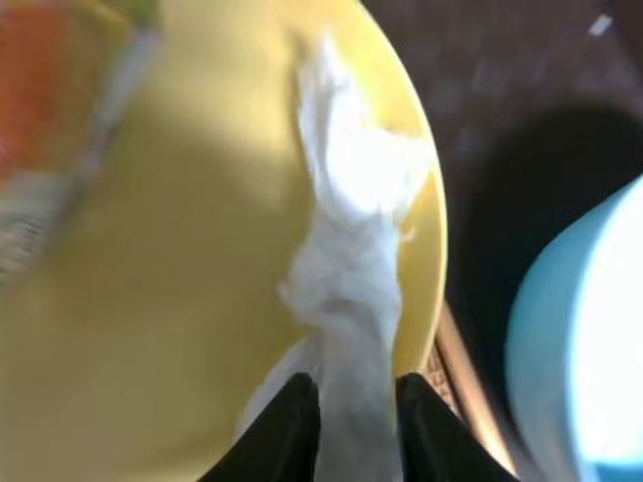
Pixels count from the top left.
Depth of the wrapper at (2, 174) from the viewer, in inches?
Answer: Maybe 4.3 inches.
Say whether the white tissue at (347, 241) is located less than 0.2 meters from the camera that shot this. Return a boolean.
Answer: true
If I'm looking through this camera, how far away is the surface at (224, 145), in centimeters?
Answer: I'd say 12.0 centimeters.
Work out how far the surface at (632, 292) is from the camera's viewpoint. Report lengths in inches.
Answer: Close to 5.4 inches.
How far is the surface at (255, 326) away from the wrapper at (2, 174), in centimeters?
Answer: roughly 7.0 centimeters
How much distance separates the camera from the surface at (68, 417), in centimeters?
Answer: 11.0 centimeters or so.
